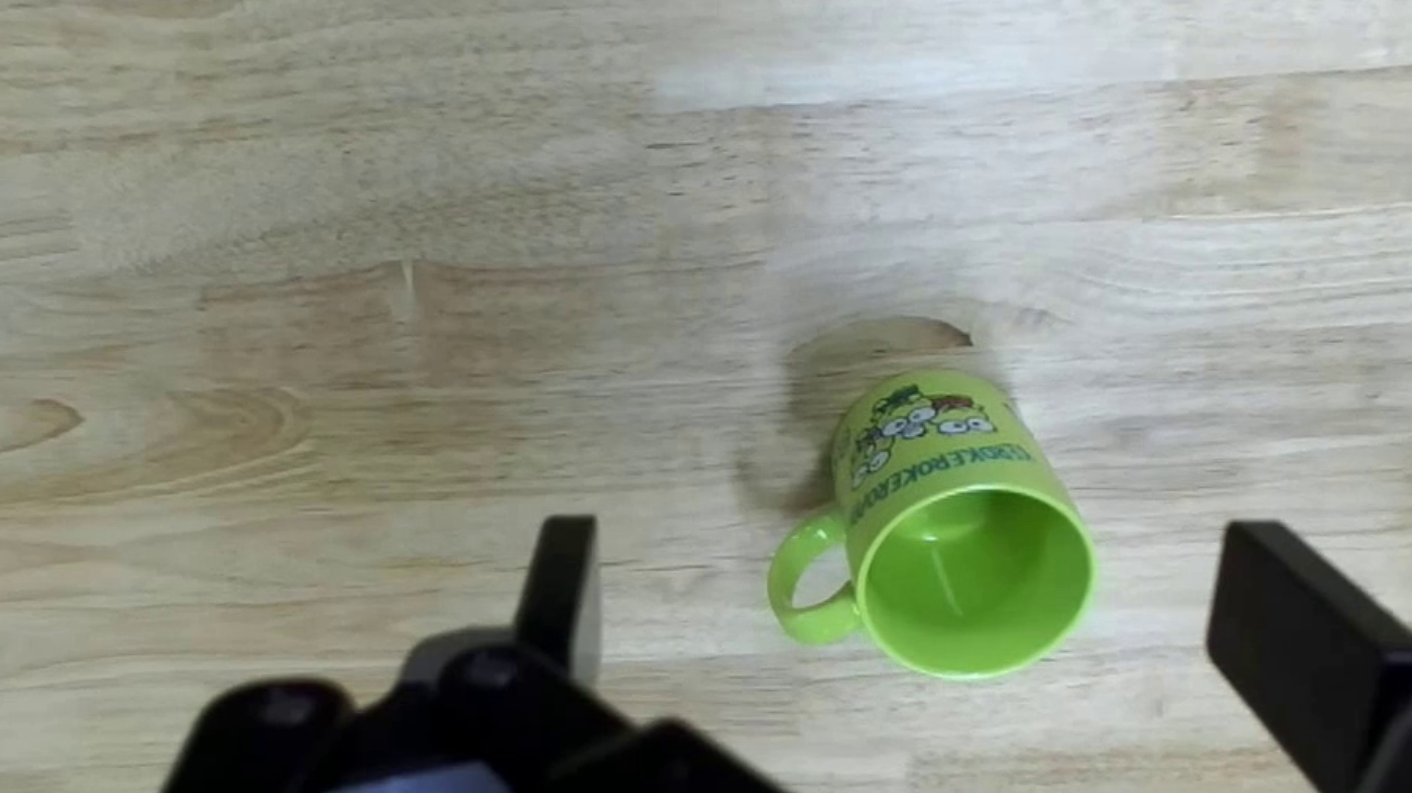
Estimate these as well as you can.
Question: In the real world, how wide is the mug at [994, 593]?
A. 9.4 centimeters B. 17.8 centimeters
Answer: A. 9.4 centimeters

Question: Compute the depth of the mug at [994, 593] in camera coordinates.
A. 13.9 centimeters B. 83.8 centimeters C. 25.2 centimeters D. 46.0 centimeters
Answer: D. 46.0 centimeters

